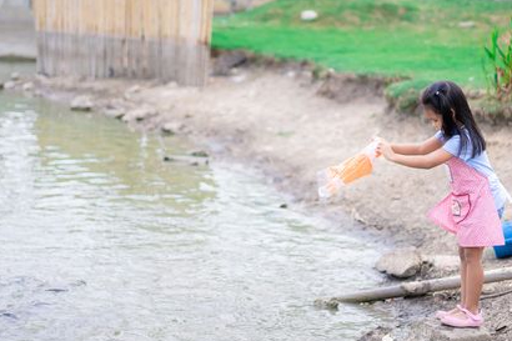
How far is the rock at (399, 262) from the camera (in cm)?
728.5
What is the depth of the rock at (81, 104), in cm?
1557.8
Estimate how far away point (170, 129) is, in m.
13.51
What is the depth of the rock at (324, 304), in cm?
672.3
